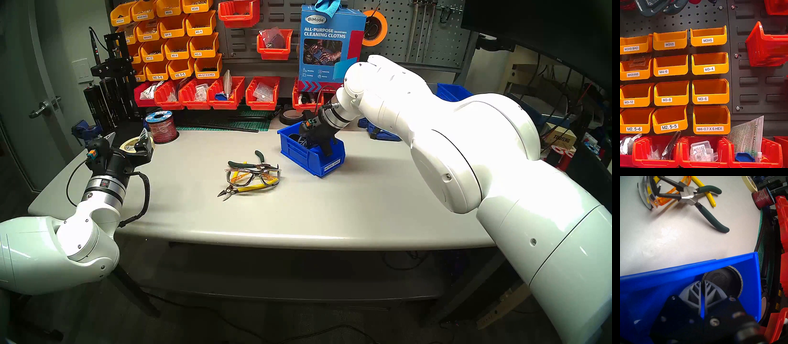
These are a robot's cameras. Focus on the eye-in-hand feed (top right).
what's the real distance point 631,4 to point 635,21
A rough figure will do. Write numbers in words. fifty-seven millimetres
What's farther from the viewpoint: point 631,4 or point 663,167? point 631,4
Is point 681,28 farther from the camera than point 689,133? yes
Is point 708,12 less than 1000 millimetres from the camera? yes
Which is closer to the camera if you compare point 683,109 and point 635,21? point 683,109
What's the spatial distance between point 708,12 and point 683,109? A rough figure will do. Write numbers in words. three hundred thirteen millimetres
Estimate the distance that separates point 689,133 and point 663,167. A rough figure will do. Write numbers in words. one hundred forty-seven millimetres
